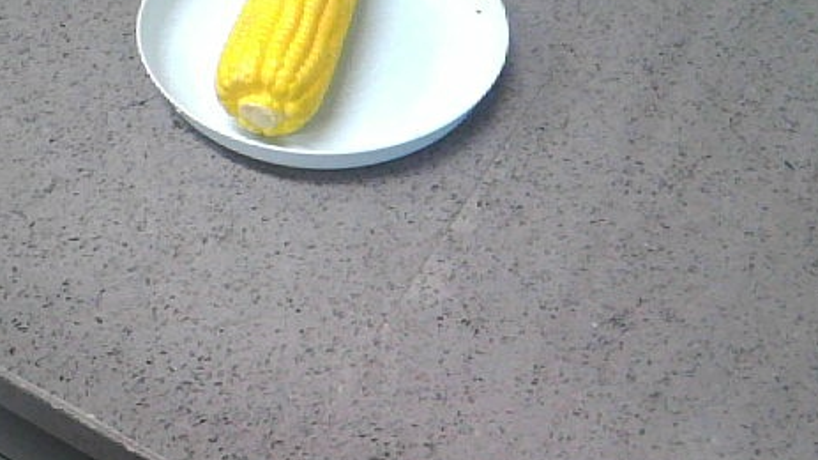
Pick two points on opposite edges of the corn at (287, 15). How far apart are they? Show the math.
True size ≈ 5.0 cm
Endpoints: (246, 0), (347, 38)
Size in pixels = √((347 − 246)² + (38 − 0)²) = 108 px
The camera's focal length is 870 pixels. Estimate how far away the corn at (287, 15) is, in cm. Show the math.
Depth = focal length × true size / size in pixels = 870 × 5.0 / 108 = 40.3 cm
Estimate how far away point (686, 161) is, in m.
0.421
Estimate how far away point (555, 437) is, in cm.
33.6
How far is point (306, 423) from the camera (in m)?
0.335
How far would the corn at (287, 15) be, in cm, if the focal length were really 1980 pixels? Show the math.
Depth = focal length × true size / size in pixels = 1980 × 5.0 / 108 = 91.7 cm
